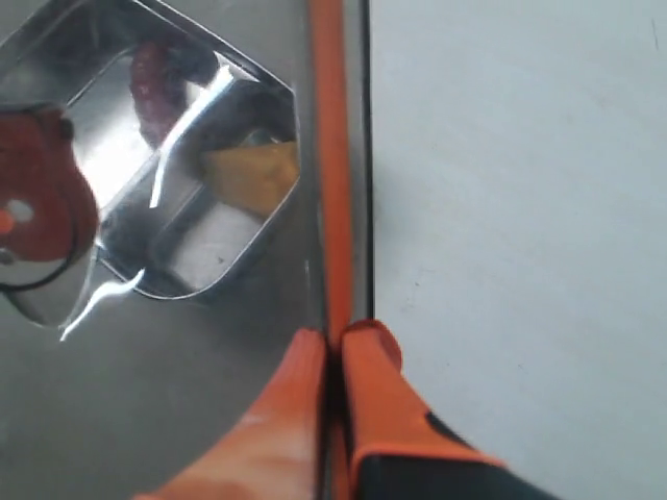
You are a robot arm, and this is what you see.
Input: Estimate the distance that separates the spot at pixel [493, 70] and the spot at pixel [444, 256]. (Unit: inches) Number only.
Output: 5.8
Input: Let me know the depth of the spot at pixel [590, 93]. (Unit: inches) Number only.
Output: 14.5
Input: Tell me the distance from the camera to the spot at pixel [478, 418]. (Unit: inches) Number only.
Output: 12.3
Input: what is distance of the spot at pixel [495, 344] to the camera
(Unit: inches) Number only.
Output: 12.7
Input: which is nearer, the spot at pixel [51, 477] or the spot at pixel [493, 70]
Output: spot at pixel [51, 477]
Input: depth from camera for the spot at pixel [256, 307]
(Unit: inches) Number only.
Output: 13.3
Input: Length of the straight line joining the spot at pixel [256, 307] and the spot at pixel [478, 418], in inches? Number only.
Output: 6.1
